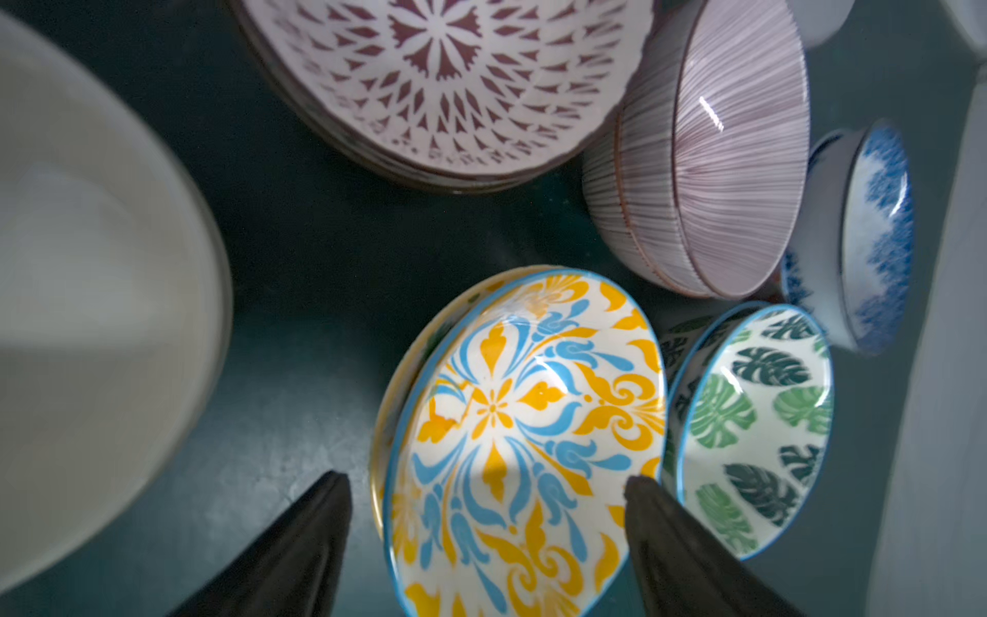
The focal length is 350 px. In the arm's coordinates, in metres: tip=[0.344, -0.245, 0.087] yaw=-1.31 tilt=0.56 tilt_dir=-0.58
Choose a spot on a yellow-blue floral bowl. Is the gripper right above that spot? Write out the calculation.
Yellow-blue floral bowl: at (523, 427)
Going straight down, the gripper lands at: (438, 425)
Error right in the picture ≈ 0.045 m
Error up in the picture ≈ -0.013 m
Picture right, in the arm's axes = (cos(yaw), sin(yaw)) = (cos(-1.31), sin(-1.31)) = (0.258, -0.966)
Picture up, in the arm's axes = (-sin(yaw), cos(yaw)) = (0.966, 0.258)
Move = error right · picture right + error up · picture up = 0.045 · (0.258, -0.966) + (-0.013) · (0.966, 0.258) = (-0.001, -0.047) m
New position = tip + move = (0.344, -0.245) + (-0.001, -0.047) = (0.343, -0.292) m
Length of the move = √((-0.001)² + (-0.047)²) = 0.047 m
Lined up (within 0.02 m)? 0.047 ≥ 0.02, so no
